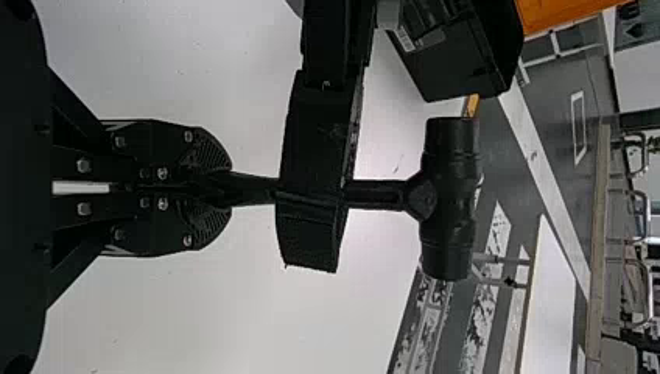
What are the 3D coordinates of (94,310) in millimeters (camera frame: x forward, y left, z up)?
(268, 193, -100)

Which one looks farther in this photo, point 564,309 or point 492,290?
point 492,290

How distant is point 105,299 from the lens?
0.897 ft

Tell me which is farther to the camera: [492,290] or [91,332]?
[492,290]

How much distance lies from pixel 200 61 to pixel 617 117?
428.65 inches

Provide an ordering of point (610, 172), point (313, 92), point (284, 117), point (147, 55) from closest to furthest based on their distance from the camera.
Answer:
point (313, 92)
point (147, 55)
point (284, 117)
point (610, 172)

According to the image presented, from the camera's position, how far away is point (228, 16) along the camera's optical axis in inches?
14.27

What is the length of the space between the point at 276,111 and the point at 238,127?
5.6 cm

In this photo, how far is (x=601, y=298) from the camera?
541.6 cm

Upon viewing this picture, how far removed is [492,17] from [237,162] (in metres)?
0.55

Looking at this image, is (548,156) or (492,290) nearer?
(492,290)

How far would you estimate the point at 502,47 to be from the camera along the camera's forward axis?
62.8 centimetres

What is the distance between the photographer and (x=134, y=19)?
29.8 centimetres

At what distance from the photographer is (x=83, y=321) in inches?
10.35

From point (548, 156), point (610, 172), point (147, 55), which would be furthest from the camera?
point (610, 172)

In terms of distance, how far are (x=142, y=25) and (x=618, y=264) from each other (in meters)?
8.22

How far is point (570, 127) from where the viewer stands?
5.20 metres

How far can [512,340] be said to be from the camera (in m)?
2.99

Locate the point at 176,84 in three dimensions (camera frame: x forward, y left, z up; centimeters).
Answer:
(32.2, 15.2, 9.6)

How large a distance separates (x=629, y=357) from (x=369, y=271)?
267.74 inches

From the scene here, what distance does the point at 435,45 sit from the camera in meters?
0.54

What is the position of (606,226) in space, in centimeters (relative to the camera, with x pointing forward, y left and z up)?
(622.7, -503.9, -76.7)
